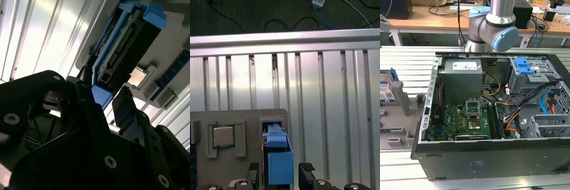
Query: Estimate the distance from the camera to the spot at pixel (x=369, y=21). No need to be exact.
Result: Maybe 1247 millimetres.
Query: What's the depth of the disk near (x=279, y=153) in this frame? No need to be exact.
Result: 144 millimetres.
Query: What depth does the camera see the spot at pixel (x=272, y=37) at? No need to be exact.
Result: The depth is 311 millimetres.
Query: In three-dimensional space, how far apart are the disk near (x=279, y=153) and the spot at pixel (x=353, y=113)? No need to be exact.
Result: About 215 millimetres.
